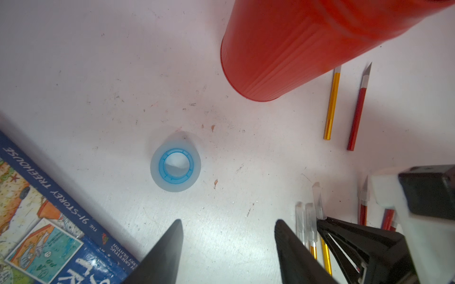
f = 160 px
(1) Sideways move to line up with the blue-cored tape roll at (175,167), please.
Solution: left: 5.9 cm
(2) How much farther forward along the gripper's axis is the blue-cored tape roll at (175,167) than the fingertips?
Solution: around 8.4 cm
